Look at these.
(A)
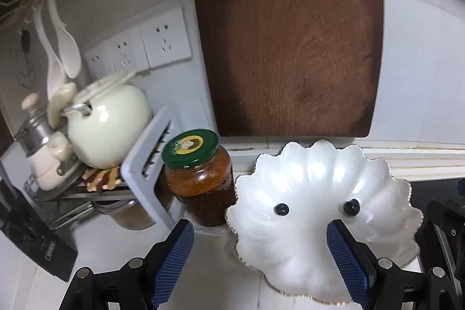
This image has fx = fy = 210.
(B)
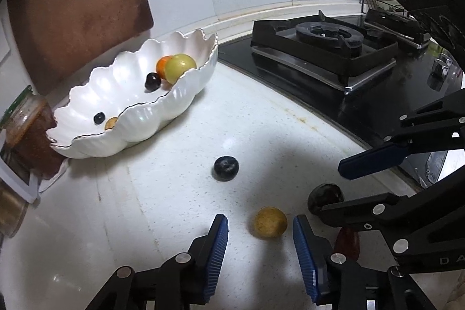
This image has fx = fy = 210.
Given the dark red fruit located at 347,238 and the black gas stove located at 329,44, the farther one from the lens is the black gas stove.
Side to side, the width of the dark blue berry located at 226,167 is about 23 mm.
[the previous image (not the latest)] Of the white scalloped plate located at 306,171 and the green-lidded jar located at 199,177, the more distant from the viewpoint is the white scalloped plate.
